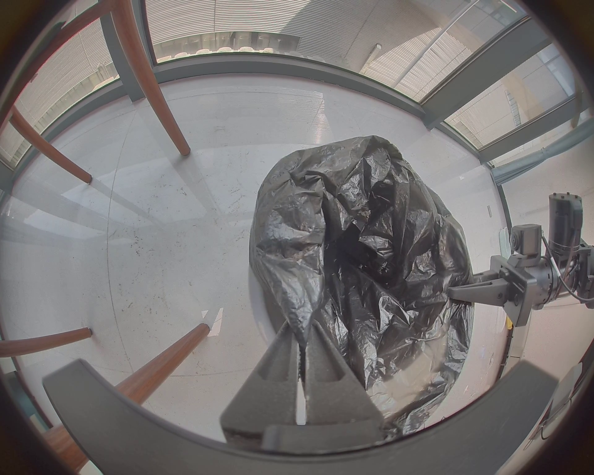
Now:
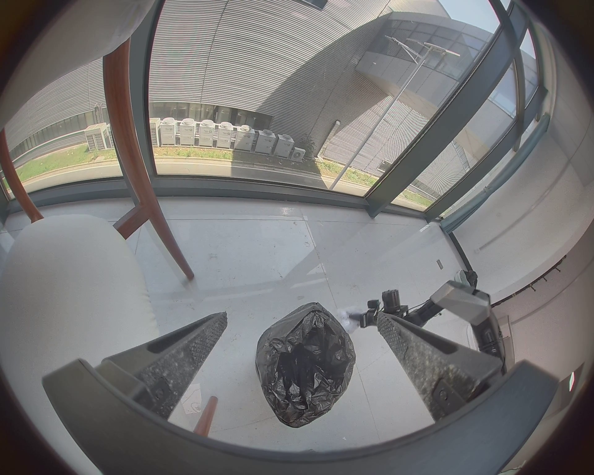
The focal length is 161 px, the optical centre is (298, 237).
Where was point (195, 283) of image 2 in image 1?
[192, 161]
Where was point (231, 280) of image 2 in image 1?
[242, 157]
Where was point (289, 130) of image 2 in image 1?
out of view
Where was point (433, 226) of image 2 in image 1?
[485, 171]
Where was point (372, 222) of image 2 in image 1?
[428, 134]
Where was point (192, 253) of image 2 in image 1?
[192, 127]
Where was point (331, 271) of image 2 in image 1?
hidden
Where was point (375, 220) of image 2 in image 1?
[432, 134]
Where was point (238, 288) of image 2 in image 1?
[252, 166]
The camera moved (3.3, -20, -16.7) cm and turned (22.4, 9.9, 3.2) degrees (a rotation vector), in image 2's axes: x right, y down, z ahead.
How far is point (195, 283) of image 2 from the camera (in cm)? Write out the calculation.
Same point in image 1: (192, 161)
Lens distortion: too large to triangulate
Depth ≈ 48.6 cm
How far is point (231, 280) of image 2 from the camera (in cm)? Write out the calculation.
Same point in image 1: (242, 157)
Lens distortion: too large to triangulate
Depth ≈ 54.5 cm
